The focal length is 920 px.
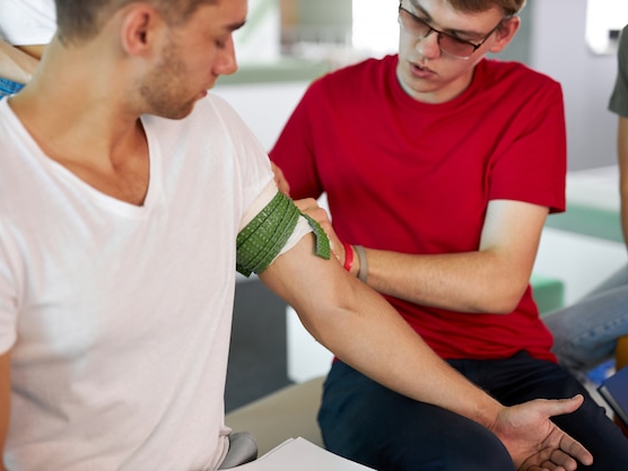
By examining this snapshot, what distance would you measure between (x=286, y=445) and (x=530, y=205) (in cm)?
67

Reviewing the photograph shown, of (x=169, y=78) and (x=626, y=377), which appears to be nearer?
(x=169, y=78)

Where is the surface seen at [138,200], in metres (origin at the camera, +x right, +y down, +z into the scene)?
(-0.21, -0.04, 1.10)

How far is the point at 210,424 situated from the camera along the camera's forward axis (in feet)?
3.94

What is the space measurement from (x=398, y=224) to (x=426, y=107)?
22 cm

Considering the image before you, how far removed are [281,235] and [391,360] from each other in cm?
27

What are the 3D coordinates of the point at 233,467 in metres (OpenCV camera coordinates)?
(-0.11, 0.31, 1.24)

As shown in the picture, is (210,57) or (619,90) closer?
(210,57)

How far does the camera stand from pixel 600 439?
1484 millimetres

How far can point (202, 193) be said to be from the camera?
1178 millimetres

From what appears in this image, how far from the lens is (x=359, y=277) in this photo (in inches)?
60.9

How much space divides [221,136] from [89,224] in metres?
0.27

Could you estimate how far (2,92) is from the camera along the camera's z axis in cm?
142

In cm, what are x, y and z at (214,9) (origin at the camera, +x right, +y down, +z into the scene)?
(-11, -26, 104)

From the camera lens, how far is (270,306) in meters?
4.04

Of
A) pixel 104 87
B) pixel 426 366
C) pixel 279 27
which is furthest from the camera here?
pixel 279 27

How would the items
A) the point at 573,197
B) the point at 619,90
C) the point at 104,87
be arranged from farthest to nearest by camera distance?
the point at 573,197
the point at 619,90
the point at 104,87

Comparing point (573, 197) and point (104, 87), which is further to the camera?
point (573, 197)

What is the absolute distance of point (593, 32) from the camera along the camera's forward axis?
5414 millimetres

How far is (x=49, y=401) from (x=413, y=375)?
589mm

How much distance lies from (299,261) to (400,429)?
31cm

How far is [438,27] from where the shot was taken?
157 cm

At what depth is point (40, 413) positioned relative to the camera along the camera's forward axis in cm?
105
